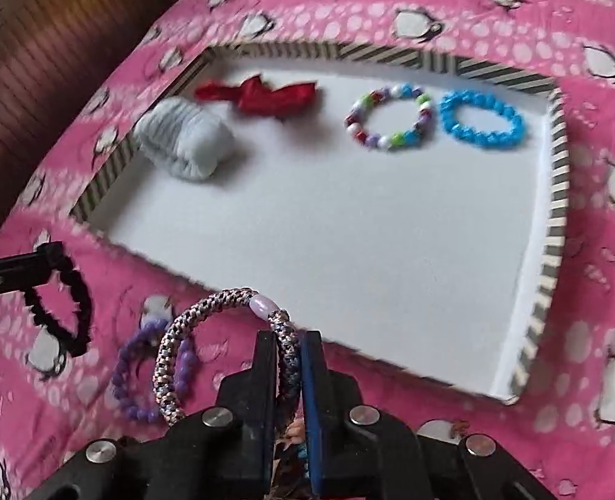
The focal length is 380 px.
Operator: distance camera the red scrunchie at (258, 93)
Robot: It's 11.3 inches away.
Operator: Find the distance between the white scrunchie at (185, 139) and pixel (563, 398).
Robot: It's about 12.0 inches.
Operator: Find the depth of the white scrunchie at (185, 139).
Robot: Roughly 10.6 inches from the viewpoint.
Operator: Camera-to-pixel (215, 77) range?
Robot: I'd estimate 14.0 inches.
